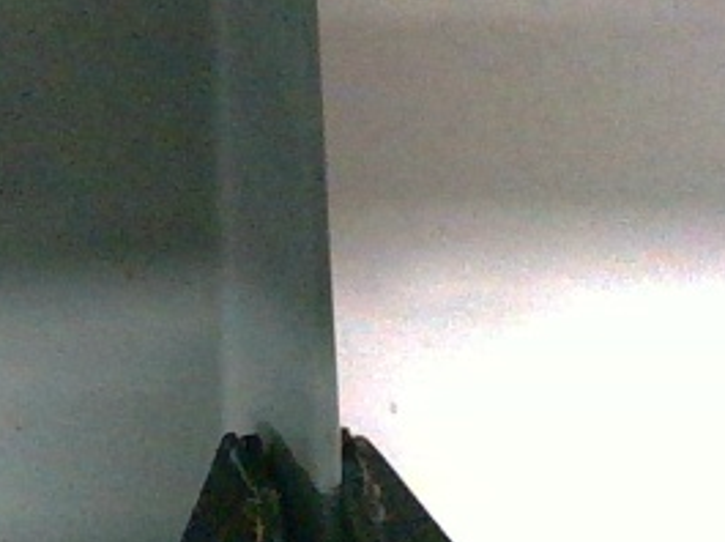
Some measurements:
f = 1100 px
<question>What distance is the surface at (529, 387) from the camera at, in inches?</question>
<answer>Its depth is about 4.6 inches.</answer>
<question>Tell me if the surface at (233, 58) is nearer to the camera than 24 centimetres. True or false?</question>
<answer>True</answer>
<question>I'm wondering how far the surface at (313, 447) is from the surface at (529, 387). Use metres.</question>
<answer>Around 0.031 metres.</answer>
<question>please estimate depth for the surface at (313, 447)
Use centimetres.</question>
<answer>9.4 centimetres, roughly.</answer>
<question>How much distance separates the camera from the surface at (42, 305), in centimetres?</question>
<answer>Somewhere near 10.4 centimetres.</answer>
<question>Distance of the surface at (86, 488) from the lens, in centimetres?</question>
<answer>It's about 10.1 centimetres away.</answer>
